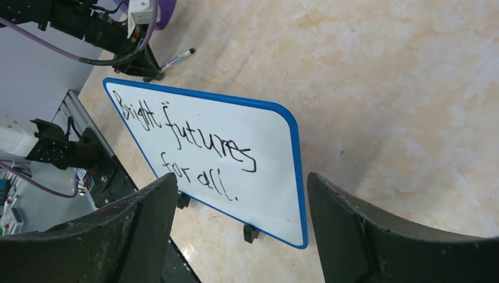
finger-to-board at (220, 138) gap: 12.6cm
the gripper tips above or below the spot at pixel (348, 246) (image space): above
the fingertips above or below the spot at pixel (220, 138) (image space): below
